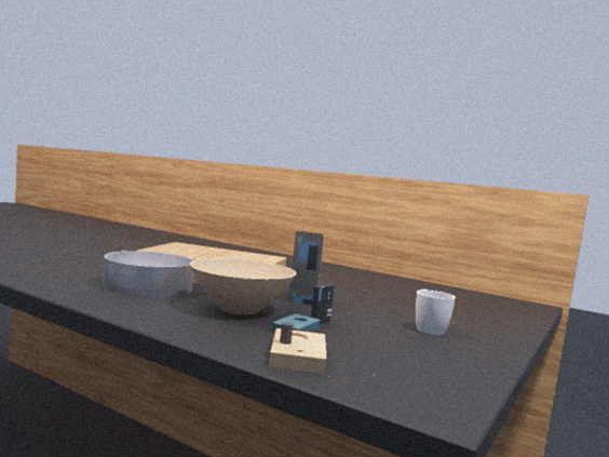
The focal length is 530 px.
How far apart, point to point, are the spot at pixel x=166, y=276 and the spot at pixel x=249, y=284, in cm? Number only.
16.3
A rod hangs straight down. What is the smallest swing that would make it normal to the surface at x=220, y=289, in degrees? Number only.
54
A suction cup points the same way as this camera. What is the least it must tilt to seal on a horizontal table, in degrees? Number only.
85
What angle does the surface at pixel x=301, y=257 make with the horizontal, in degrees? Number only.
90
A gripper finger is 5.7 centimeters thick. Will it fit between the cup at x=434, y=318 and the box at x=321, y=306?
yes
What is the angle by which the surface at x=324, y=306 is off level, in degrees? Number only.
90
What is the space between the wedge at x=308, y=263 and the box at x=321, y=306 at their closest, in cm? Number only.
8.3
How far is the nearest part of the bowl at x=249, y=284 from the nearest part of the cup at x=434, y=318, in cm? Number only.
17.5
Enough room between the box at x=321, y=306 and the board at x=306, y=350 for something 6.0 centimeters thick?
yes
